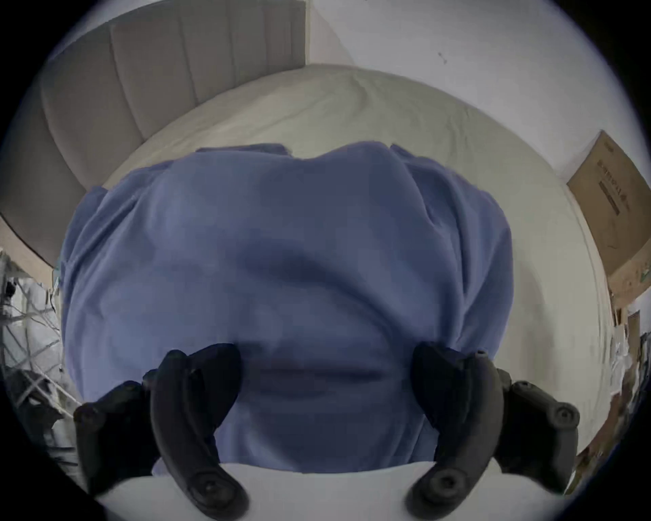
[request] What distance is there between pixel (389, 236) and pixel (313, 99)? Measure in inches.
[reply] About 11.9in
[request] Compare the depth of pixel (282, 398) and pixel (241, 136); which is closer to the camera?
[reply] Pixel (282, 398)
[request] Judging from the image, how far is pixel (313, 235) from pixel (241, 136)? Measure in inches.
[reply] About 7.1in
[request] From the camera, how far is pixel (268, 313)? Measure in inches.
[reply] About 3.8in
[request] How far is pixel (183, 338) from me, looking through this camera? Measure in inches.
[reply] About 3.7in
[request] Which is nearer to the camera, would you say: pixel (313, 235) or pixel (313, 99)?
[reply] Pixel (313, 235)
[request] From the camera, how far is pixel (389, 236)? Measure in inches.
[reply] About 4.1in
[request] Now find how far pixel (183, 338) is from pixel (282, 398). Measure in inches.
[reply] About 2.8in
